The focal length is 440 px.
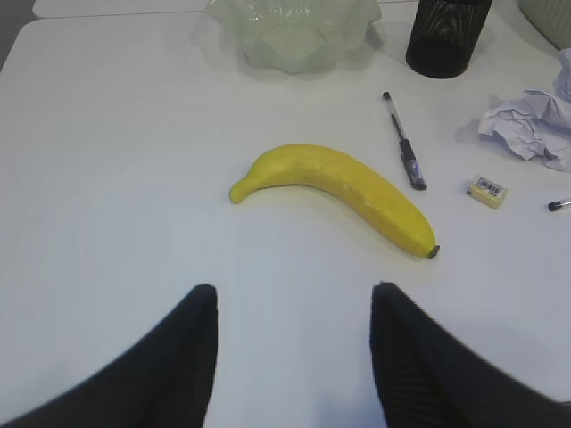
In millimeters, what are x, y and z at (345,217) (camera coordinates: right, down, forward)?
(58, 17, 421)

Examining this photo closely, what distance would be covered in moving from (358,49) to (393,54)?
0.156 feet

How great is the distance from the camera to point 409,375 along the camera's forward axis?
0.291 ft

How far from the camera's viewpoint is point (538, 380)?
0.330m

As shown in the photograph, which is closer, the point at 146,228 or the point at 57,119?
the point at 146,228

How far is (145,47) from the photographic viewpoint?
58.9cm

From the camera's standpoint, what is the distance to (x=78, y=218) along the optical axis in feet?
1.363

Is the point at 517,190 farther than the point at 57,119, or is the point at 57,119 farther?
the point at 57,119

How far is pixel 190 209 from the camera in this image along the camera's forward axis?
0.424 metres

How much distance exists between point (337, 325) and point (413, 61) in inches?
14.44

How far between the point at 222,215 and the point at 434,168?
0.225 metres

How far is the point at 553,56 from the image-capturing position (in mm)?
587

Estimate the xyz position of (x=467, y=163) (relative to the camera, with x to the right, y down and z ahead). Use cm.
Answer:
(19.1, -3.8, 46.6)

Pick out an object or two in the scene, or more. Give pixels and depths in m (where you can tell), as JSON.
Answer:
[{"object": "black mesh pen holder", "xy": [446, 37]}, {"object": "yellow eraser", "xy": [488, 191], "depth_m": 0.428}, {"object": "yellow banana", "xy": [343, 187], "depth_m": 0.408}, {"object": "pale green wavy plate", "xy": [290, 37], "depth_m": 0.604}]

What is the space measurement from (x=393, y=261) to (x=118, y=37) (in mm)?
476

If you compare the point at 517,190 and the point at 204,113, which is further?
the point at 204,113

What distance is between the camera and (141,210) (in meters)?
0.422

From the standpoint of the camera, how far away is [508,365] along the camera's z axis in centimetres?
33.7
